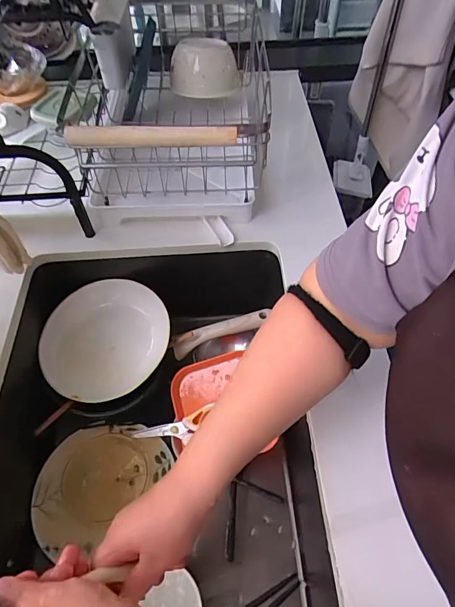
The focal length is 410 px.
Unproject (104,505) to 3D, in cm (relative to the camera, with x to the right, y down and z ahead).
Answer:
(-16.5, 27.2, 55.0)

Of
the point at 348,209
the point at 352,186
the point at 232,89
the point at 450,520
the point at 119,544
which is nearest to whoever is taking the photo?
the point at 450,520

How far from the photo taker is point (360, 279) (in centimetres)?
30.2

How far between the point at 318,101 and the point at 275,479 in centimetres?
95.4

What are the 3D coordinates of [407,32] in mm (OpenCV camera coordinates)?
(371, -559, 844)

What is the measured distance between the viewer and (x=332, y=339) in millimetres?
348

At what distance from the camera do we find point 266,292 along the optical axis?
29.07 inches

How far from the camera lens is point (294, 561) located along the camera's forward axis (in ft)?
1.791

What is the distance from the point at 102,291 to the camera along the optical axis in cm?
66.8

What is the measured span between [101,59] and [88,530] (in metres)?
0.687

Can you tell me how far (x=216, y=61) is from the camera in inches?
27.07

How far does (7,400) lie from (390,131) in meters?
1.028

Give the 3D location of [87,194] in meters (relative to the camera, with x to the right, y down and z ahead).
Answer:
(-0.208, -0.162, 0.607)

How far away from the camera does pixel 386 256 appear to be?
0.283 m

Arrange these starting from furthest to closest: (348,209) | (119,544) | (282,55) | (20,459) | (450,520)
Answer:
(348,209), (282,55), (20,459), (119,544), (450,520)

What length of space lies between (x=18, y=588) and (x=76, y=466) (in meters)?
0.295

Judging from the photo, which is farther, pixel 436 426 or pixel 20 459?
pixel 20 459

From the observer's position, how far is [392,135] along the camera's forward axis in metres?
1.045

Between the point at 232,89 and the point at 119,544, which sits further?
the point at 232,89

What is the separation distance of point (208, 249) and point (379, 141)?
2.250 ft

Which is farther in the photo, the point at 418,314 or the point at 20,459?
the point at 20,459

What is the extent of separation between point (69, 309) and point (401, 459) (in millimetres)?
538

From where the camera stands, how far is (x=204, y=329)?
642 mm
